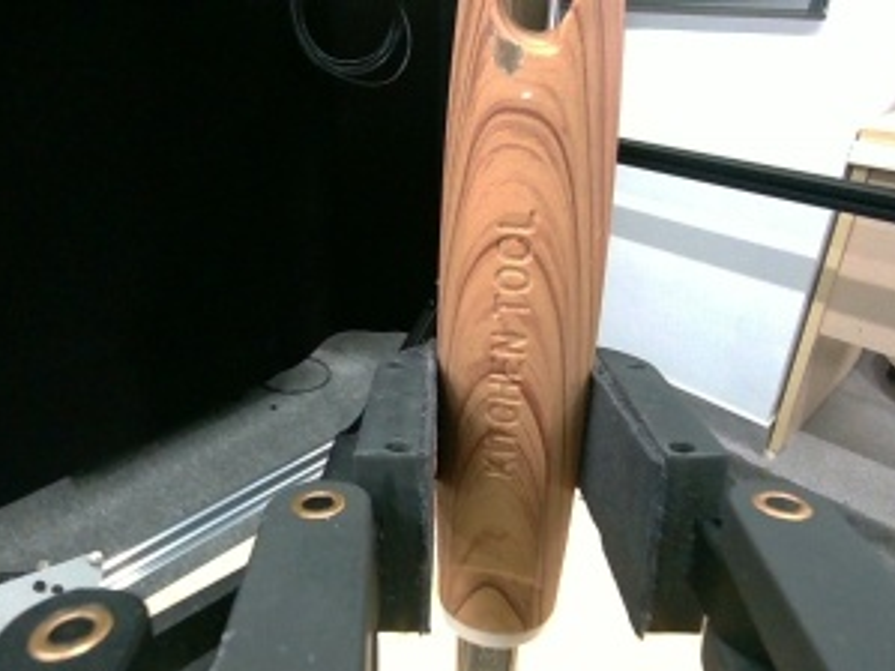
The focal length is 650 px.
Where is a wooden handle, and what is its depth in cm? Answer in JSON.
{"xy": [531, 124], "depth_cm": 8.4}
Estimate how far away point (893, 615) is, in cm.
5.3
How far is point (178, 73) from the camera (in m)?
1.20
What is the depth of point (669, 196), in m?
1.43
